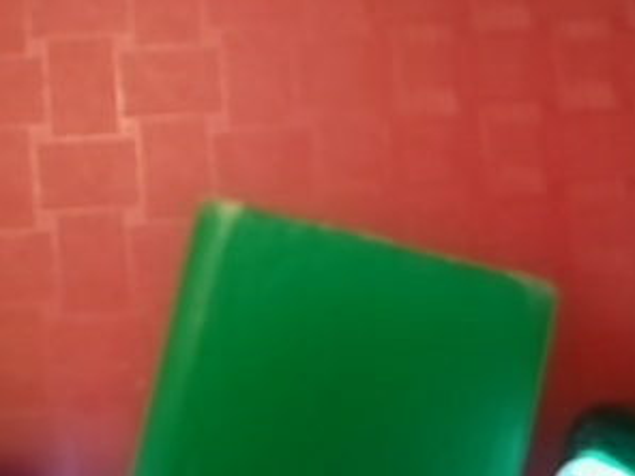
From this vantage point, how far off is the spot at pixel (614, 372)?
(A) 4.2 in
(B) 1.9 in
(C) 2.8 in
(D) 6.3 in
(C) 2.8 in
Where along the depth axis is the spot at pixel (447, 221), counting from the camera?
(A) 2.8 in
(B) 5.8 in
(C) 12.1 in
(A) 2.8 in
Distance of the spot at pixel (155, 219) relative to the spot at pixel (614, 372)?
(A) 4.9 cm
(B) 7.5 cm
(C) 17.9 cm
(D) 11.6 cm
(A) 4.9 cm
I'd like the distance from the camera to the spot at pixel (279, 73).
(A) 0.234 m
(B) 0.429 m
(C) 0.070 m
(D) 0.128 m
(C) 0.070 m
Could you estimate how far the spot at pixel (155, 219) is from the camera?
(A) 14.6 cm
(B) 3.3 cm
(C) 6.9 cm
(C) 6.9 cm
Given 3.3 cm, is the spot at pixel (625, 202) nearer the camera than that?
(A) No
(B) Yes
(A) No
